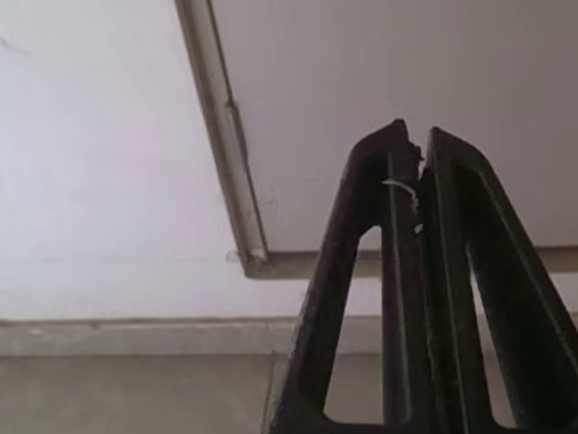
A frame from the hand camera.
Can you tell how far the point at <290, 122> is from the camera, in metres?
1.23 meters

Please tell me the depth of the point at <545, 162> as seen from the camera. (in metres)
1.23 meters

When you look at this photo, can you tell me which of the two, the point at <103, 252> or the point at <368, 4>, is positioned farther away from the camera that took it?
The point at <103, 252>

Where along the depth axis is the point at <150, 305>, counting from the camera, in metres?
1.49 meters

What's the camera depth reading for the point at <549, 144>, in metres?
1.21 meters

